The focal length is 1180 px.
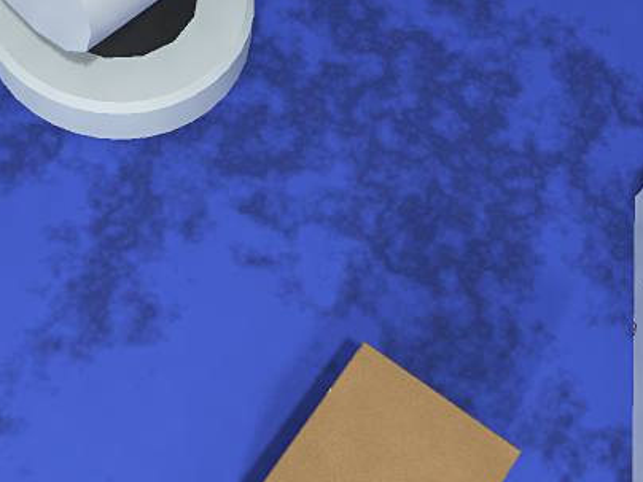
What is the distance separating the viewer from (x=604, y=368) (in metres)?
0.579

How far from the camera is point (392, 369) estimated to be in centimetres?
49.7

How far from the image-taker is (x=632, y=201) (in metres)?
0.615

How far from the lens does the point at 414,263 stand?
0.588m

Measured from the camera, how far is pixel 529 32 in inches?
25.46

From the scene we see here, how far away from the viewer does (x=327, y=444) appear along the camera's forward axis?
48.2cm

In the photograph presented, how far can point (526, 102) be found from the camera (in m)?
0.630
